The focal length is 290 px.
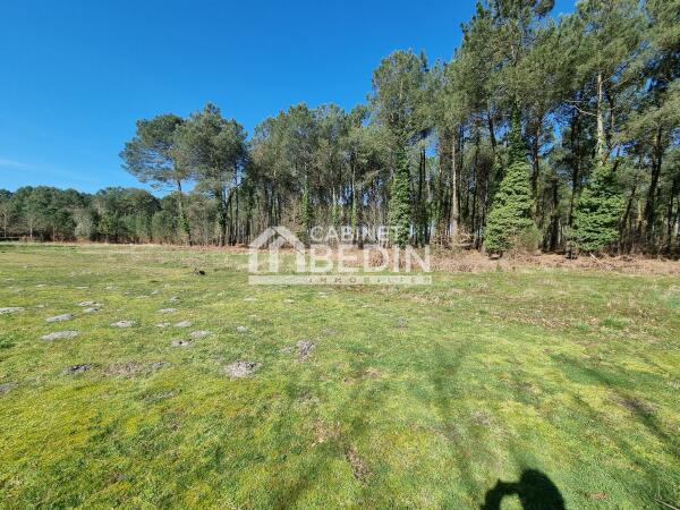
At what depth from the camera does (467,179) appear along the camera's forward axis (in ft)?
99.0

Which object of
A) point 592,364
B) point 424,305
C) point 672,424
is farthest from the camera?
point 424,305

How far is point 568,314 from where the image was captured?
6.56 meters

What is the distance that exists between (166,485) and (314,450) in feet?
3.46

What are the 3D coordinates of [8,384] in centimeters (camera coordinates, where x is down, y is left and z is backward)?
(137, 350, -305)

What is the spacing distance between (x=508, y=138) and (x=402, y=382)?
2040cm

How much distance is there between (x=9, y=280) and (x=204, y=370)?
971 centimetres

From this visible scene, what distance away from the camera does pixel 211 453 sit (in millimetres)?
2266

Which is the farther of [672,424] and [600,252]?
[600,252]

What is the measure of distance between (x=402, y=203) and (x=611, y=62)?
14.0 metres

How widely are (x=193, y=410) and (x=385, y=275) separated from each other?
33.1 feet

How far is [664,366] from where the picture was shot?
3.99 metres

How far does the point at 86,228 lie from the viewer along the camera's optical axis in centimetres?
4453

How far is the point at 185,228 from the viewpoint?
31.7m

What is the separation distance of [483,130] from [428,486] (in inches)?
1020

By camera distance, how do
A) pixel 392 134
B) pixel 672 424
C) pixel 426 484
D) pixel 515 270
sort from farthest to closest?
pixel 392 134, pixel 515 270, pixel 672 424, pixel 426 484

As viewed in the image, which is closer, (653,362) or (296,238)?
(653,362)

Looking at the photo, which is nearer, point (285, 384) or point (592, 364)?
point (285, 384)

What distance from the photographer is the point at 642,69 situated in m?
16.4

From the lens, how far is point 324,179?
3375cm

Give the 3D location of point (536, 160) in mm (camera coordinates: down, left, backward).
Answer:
(-6572, -13655, -20094)

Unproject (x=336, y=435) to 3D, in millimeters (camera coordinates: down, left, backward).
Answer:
(1592, 35, -2549)

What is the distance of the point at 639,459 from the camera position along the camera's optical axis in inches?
91.7
